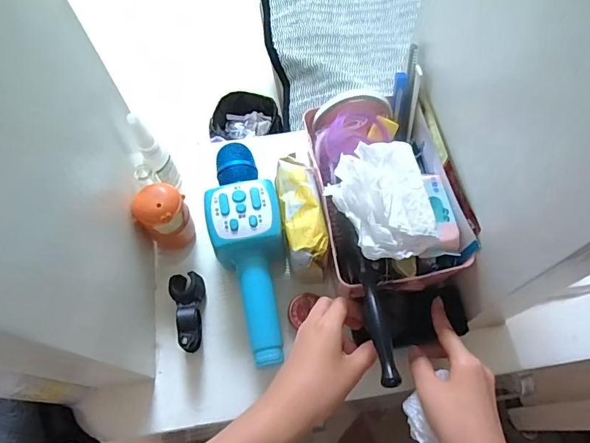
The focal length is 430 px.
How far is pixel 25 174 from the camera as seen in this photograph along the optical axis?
1.385 ft

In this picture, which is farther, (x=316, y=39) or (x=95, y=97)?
(x=316, y=39)

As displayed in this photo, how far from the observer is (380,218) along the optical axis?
361 millimetres

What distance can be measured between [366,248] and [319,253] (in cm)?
7.4

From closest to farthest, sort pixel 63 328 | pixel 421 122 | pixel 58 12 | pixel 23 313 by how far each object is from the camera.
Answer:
pixel 58 12
pixel 421 122
pixel 23 313
pixel 63 328

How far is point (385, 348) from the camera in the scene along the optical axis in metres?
0.331

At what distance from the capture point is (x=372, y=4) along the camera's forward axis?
1.376 m

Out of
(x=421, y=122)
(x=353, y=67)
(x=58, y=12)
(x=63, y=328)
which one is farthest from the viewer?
(x=353, y=67)

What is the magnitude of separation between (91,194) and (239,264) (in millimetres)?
200

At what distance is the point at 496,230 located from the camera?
393 mm

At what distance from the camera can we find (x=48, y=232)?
478 mm

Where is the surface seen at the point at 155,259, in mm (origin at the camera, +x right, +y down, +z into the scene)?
(-158, 43, 492)

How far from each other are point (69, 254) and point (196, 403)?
23.5cm

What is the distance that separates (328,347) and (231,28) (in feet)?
8.186

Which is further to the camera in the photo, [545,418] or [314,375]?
[545,418]

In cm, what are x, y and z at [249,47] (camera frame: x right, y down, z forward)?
(-25.3, -96.9, 240.9)

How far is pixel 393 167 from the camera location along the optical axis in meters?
0.390

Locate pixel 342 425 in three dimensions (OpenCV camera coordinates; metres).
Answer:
(0.131, 0.555, 1.176)

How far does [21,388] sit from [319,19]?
1.291m

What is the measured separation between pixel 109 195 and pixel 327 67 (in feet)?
2.782

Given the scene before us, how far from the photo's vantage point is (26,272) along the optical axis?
47.3cm

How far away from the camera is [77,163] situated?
1.538 feet

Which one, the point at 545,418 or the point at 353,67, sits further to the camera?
the point at 353,67
